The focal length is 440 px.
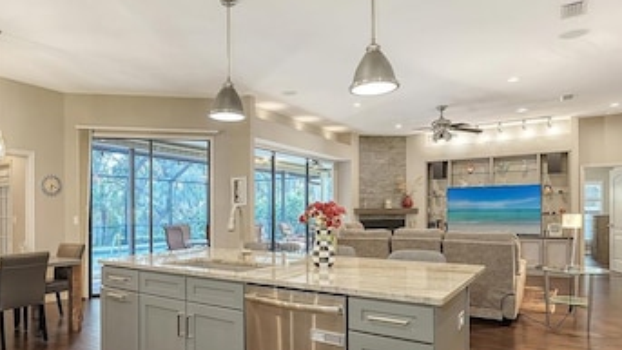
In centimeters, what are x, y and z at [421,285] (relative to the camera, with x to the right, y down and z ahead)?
(55, 56, 222)

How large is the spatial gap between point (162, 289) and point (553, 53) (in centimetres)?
497

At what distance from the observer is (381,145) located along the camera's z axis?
1086cm

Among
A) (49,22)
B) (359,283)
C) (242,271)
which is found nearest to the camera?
(359,283)

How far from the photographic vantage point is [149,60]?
16.8ft

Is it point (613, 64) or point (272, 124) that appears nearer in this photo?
point (613, 64)

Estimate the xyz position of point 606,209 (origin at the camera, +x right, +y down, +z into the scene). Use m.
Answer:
(6.52, 0.83, 10.34)

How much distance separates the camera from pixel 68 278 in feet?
15.5

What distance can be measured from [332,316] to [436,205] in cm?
888

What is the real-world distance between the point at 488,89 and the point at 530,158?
365 centimetres

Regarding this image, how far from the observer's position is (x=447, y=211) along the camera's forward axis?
10.4 metres

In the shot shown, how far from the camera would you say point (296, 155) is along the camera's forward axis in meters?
8.95

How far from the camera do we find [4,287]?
381 cm

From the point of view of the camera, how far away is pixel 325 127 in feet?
32.1

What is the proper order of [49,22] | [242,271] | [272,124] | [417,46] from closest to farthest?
[242,271]
[49,22]
[417,46]
[272,124]

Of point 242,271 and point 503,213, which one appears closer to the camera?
point 242,271

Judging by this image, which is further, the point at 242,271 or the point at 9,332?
the point at 9,332

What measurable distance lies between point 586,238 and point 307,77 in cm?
793

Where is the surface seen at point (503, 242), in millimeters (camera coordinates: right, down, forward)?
(2066, 754, 4931)

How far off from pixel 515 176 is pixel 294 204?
4789 mm

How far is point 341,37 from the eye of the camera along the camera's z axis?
4.67m

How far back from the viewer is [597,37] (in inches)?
193

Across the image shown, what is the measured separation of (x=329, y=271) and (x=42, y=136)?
5109 mm
